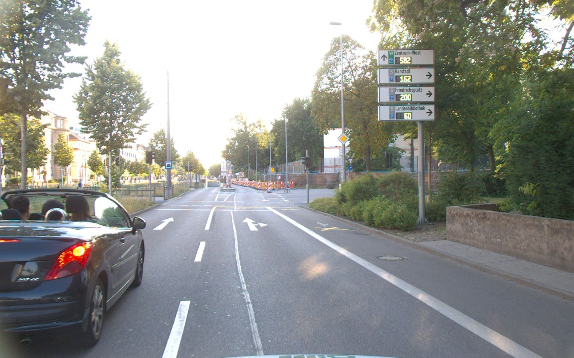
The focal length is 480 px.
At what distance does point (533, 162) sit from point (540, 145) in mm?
360

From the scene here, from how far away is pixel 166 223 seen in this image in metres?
16.9

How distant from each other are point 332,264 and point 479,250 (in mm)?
3403

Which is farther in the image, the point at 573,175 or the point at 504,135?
the point at 504,135

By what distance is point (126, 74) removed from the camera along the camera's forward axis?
21685 mm

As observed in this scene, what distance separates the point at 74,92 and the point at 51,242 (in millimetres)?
20175

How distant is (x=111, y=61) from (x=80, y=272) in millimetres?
19712

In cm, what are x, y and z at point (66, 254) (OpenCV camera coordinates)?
(-181, 60, 388)

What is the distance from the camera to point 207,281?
289 inches

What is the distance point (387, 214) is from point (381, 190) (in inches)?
253

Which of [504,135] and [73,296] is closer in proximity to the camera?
[73,296]

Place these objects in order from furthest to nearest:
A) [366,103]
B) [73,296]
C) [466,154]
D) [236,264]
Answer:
[466,154], [366,103], [236,264], [73,296]

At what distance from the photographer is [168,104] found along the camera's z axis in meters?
39.4

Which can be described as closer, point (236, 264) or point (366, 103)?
point (236, 264)

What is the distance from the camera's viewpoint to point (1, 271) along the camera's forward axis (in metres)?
3.35

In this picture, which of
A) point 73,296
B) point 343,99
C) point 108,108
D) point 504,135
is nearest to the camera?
point 73,296

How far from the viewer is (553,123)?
409 inches

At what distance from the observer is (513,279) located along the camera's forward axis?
25.3ft

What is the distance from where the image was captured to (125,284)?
572cm

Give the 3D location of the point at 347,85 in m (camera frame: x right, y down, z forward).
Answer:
(3.23, -4.98, 27.83)

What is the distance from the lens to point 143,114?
21.4 meters

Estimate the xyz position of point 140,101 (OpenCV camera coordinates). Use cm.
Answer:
(-678, -322, 2173)

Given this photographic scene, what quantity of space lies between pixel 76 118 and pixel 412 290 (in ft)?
61.2
